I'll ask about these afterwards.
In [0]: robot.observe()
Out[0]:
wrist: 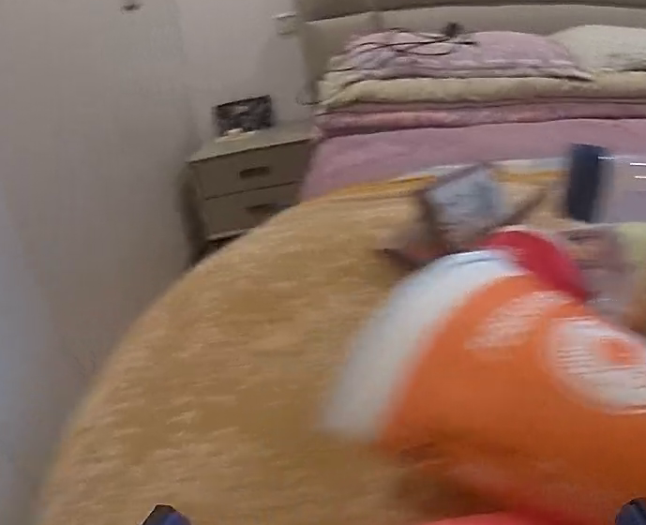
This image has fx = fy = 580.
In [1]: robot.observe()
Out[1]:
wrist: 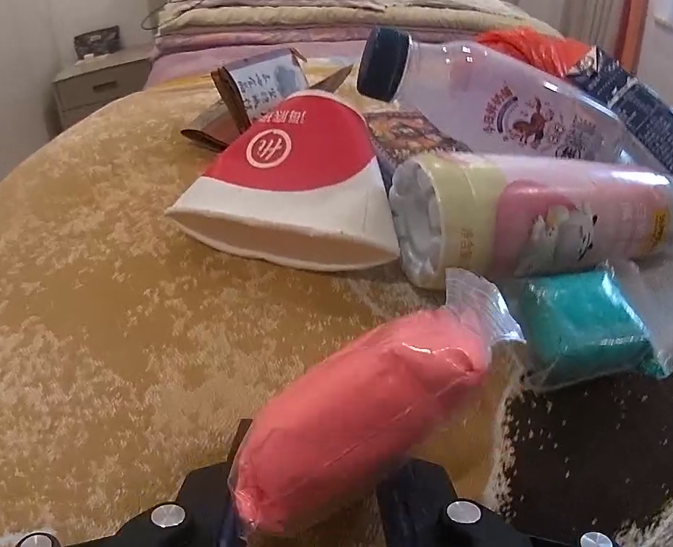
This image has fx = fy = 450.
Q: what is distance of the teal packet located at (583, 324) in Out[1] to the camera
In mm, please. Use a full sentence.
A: The teal packet located at (583, 324) in Out[1] is at a depth of 132 mm.
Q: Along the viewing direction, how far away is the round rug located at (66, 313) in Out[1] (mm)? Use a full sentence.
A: The round rug located at (66, 313) in Out[1] sits 163 mm from the camera.
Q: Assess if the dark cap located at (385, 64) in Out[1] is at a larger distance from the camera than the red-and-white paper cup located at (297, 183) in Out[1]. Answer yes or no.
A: Yes
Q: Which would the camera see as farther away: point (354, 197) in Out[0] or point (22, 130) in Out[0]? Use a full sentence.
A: Measured from the camera, the farther of point (354, 197) in Out[0] and point (22, 130) in Out[0] is point (22, 130) in Out[0].
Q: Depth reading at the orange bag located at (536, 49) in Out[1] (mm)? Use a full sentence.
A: The distance between the lens and the orange bag located at (536, 49) in Out[1] is 250 mm.
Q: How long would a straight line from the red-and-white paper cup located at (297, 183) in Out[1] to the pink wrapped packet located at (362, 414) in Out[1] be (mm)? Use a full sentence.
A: The actual distance between the red-and-white paper cup located at (297, 183) in Out[1] and the pink wrapped packet located at (362, 414) in Out[1] is close to 115 mm.
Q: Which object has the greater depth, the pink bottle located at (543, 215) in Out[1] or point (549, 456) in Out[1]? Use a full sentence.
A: Given the pink bottle located at (543, 215) in Out[1] and point (549, 456) in Out[1], the farther one from the lens is the pink bottle located at (543, 215) in Out[1].
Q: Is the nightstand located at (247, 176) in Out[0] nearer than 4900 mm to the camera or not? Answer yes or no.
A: Yes
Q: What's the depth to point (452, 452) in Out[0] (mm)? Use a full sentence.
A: The z-distance from the camera to point (452, 452) in Out[0] is 156 mm.
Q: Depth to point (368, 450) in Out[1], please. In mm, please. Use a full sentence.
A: Point (368, 450) in Out[1] lies at roughly 75 mm from the camera.
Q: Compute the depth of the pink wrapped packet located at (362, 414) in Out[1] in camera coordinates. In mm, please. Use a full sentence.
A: The pink wrapped packet located at (362, 414) in Out[1] is at a depth of 75 mm.
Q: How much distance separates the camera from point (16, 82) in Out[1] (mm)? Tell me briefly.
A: The depth at point (16, 82) in Out[1] is 1290 mm.
